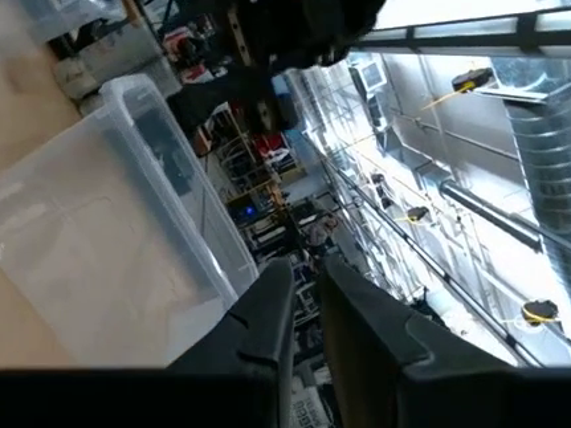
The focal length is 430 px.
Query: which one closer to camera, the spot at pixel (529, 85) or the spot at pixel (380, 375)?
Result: the spot at pixel (380, 375)
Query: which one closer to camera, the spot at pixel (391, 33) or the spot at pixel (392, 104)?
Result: the spot at pixel (391, 33)
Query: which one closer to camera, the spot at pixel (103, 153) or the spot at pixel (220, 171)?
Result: the spot at pixel (103, 153)
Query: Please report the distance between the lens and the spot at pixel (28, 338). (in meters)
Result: 0.30 m
